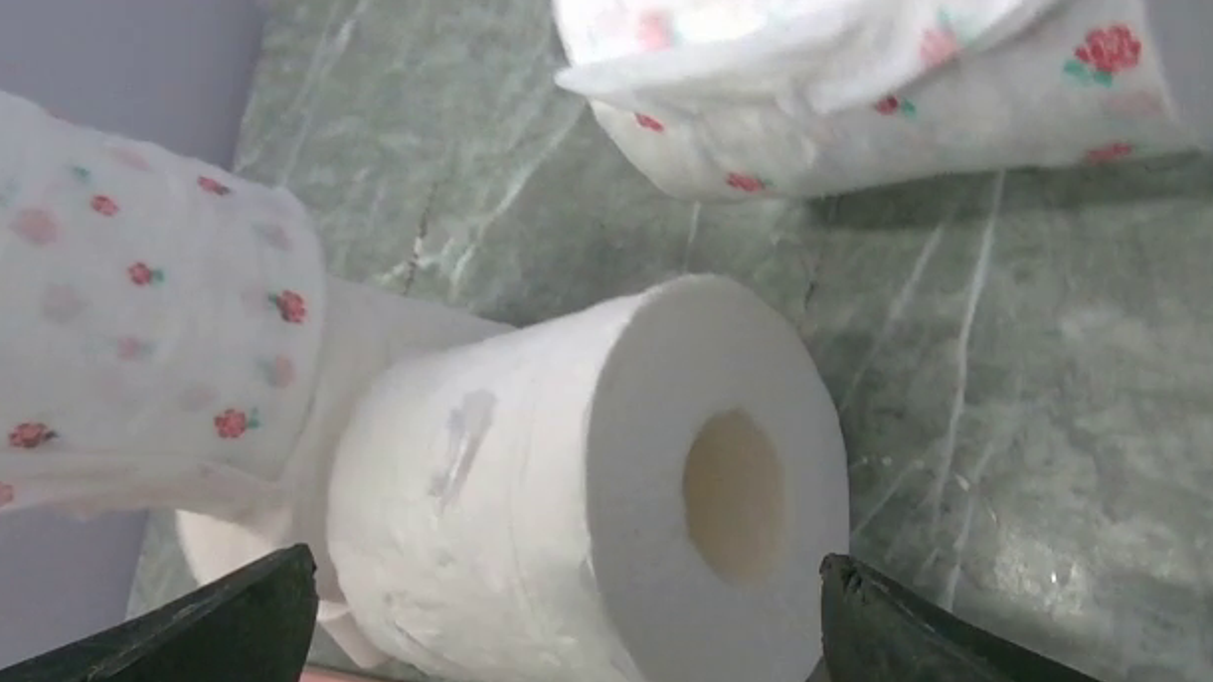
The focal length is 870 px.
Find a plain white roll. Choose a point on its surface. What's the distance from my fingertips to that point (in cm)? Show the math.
Where the fingertips would meet: pixel (560, 570), depth ≈ 14.9 cm
Plain white roll: pixel (587, 496), depth ≈ 16.5 cm
Forward = object depth - fingertip depth = 16.5 - 14.9 = 1.6 cm
Right of the fingertips ≈ 0.4 cm
Down from the fingertips ≈ -1.2 cm
Distance = √(forward² + right² + down²) = √(1.6² + 0.4² + (-1.2)²) = 2.0 cm
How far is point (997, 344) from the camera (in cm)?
21.1
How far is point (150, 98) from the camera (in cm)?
61.8
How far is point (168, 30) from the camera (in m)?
0.613
